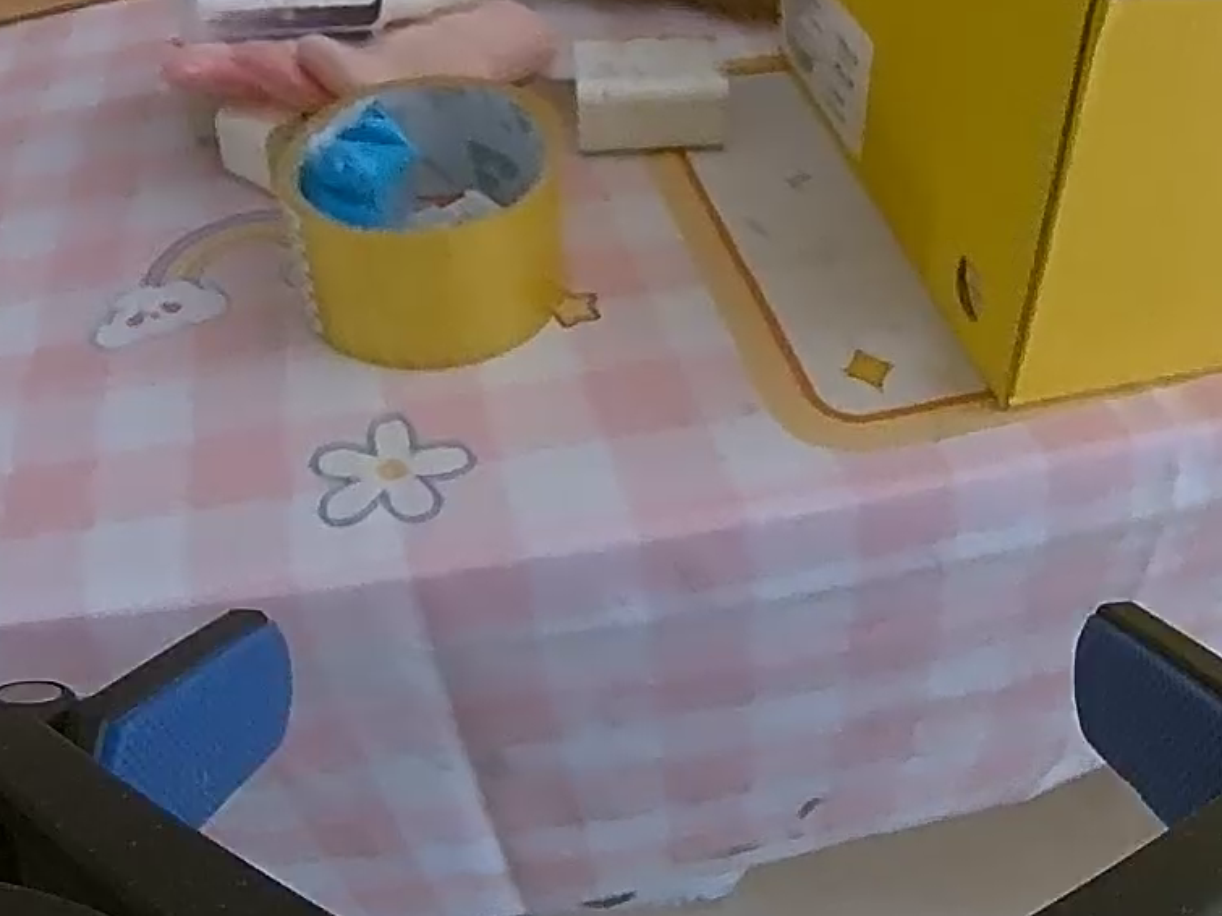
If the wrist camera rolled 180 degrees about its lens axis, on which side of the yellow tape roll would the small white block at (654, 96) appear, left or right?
Left.
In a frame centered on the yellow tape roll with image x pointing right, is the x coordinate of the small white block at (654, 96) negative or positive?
Positive.
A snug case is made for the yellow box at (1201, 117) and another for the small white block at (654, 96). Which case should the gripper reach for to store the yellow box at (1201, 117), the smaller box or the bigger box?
The bigger box.
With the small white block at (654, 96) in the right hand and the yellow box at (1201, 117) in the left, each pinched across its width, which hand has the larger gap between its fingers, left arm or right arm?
Left arm.
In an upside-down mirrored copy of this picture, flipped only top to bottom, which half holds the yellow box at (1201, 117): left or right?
Right.
